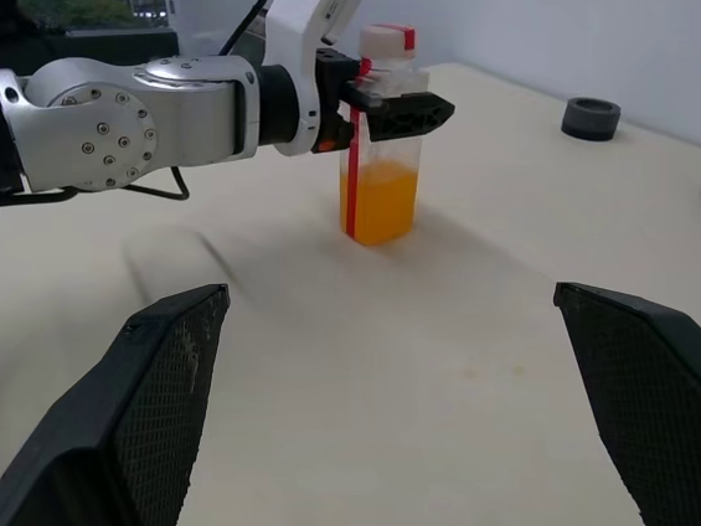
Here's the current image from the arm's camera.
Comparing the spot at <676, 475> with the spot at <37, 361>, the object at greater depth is the spot at <37, 361>.
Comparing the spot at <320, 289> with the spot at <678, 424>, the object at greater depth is the spot at <320, 289>.
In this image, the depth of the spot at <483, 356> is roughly 11.7 inches.
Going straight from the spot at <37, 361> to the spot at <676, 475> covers 12.5 inches.
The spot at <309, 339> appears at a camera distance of 12.1 inches.
